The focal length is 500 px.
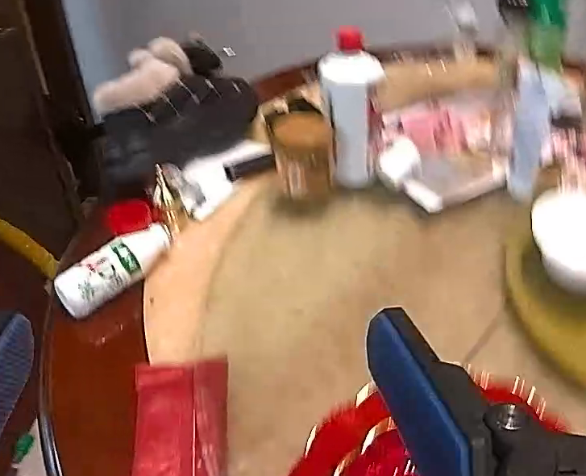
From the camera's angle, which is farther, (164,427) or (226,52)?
(226,52)

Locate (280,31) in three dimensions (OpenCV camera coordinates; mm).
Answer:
(-27, -736, 1677)

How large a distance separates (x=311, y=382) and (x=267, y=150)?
387 mm

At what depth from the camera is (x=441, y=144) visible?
0.658 m

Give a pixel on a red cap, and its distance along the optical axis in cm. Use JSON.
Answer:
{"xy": [348, 39], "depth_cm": 53.7}

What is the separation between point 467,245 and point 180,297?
13.13 inches

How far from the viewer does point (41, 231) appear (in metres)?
1.465

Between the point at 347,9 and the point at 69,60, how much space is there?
3.348 ft

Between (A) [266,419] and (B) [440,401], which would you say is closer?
(B) [440,401]

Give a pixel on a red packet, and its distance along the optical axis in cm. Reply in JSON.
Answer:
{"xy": [180, 450], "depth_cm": 37.1}

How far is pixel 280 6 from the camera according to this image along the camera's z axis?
5.326 feet

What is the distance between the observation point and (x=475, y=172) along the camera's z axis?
0.616 m

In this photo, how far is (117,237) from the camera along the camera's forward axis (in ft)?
1.840

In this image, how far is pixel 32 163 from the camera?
1.415 metres

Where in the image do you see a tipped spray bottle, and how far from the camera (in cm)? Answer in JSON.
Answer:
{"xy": [111, 269], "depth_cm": 50.0}

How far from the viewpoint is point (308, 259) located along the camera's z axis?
0.562 m

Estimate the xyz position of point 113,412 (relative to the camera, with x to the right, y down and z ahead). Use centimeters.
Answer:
(-15.7, 16.4, 41.4)

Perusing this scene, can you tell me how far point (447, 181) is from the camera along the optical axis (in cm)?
60.3

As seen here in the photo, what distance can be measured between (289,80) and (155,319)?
622mm

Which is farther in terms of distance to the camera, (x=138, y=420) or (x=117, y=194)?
(x=117, y=194)
